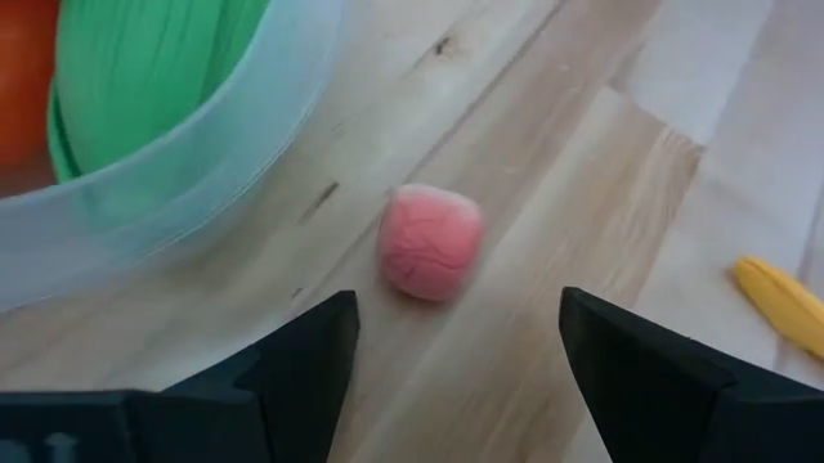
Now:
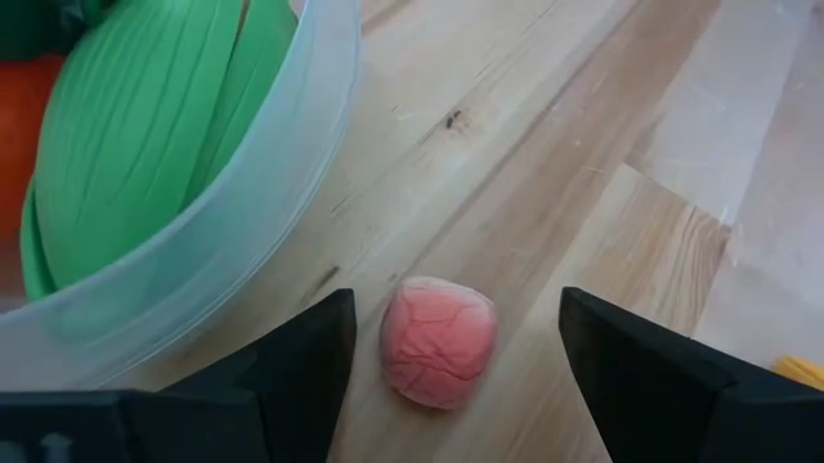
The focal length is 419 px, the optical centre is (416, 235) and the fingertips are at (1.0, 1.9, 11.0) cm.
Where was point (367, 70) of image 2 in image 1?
out of view
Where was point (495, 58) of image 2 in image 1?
out of view
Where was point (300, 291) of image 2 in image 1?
[303, 205]
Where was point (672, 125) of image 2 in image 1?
[656, 49]
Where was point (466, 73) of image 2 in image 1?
[456, 0]
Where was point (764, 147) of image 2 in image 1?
[741, 72]
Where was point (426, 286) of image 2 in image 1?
[419, 192]
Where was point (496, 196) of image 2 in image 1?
[485, 116]
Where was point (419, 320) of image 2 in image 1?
[413, 219]
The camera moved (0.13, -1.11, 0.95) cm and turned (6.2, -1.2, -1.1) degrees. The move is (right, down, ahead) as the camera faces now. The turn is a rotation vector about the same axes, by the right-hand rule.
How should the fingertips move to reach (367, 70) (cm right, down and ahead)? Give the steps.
Same point in image 1: out of view, so can't triangulate
Depth ≈ 14.9 cm
Right of the camera = (x − centre x) × depth / focal length = (367 − 416) × 14.9 / 419 = -1.7 cm
Down from the camera = (y − centre y) × depth / focal length = (70 − 235) × 14.9 / 419 = -5.9 cm
Offset = (right, down, depth) − fingertips = (-1.7, -5.9, 14.9) − (1.0, 1.9, 11.0) = (-2.7, -7.8, 3.9) cm
If I closed now, would that point be between the fingertips? no
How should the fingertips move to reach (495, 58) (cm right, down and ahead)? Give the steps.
Same point in image 1: out of view, so can't triangulate
Depth ≈ 16.1 cm
Right of the camera = (x − centre x) × depth / focal length = (495 − 416) × 16.1 / 419 = 3.0 cm
Down from the camera = (y − centre y) × depth / focal length = (58 − 235) × 16.1 / 419 = -6.8 cm
Offset = (right, down, depth) − fingertips = (3.0, -6.8, 16.1) − (1.0, 1.9, 11.0) = (2.0, -8.7, 5.1) cm
If I closed now, would that point be between the fingertips? no
